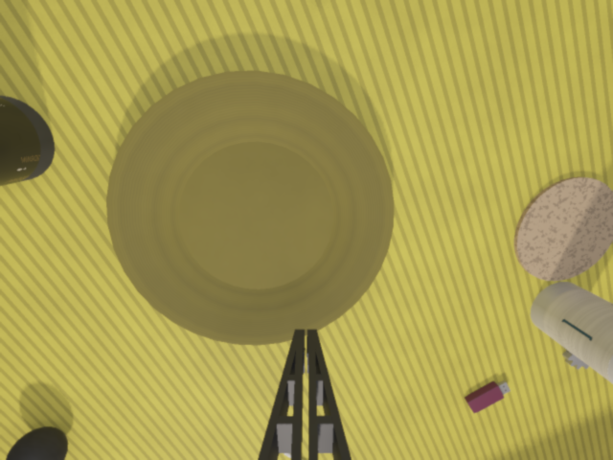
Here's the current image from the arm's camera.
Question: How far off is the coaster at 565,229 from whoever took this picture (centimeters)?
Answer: It's about 28.8 cm away.

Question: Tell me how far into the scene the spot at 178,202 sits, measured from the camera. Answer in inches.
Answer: 9.7 in or so.

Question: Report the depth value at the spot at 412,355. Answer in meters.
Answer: Maybe 0.318 m.

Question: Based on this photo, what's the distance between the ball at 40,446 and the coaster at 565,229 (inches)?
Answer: 19.3 in or so.

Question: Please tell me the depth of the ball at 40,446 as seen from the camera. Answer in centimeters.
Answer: Somewhere near 27.1 cm.

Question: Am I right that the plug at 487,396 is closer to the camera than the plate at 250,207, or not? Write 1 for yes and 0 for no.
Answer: 0

